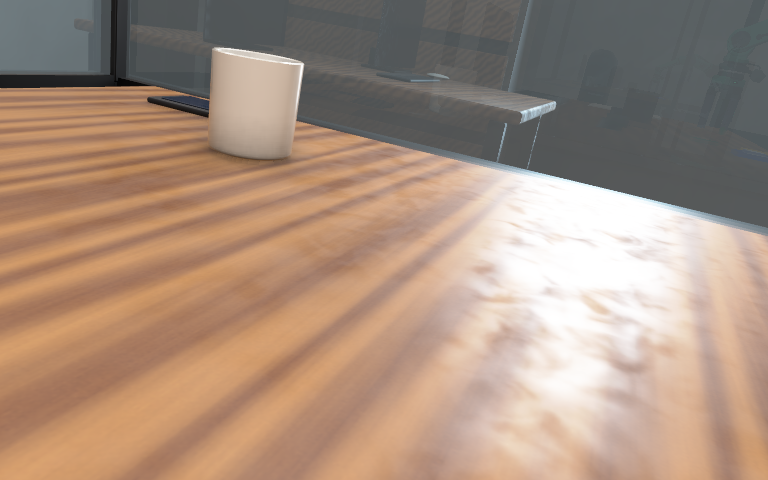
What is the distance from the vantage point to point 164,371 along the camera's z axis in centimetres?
21.5

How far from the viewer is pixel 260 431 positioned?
0.19 metres

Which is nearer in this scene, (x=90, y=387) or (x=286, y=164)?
(x=90, y=387)

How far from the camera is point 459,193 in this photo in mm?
557

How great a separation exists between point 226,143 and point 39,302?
0.31 meters

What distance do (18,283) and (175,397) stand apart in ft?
0.36

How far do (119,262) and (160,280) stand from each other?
0.092 ft

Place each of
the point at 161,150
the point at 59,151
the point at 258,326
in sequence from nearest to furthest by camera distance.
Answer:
the point at 258,326 < the point at 59,151 < the point at 161,150

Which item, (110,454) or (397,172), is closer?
(110,454)

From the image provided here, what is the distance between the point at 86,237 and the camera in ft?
1.03

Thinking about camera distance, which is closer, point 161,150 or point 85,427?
point 85,427

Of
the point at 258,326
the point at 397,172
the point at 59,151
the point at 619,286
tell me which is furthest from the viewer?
the point at 397,172

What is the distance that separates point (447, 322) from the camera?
0.962 feet

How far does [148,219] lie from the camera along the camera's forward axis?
355 mm

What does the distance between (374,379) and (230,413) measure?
0.196 ft

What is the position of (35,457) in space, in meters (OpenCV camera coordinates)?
(-0.099, 0.062, 0.167)

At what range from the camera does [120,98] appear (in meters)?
0.72

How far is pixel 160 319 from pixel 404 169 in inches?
15.78

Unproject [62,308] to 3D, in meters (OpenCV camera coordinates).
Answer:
(-0.134, 0.029, 0.244)

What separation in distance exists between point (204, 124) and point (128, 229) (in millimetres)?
351

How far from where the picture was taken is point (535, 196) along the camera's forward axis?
60.2 centimetres

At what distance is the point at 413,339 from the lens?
0.27m

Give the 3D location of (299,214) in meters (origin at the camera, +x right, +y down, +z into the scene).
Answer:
(-0.060, -0.018, 0.414)
